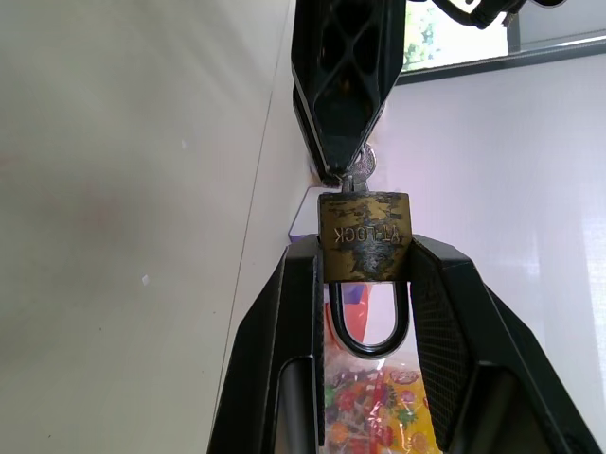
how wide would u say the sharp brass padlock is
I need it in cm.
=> Approximately 2.4 centimeters
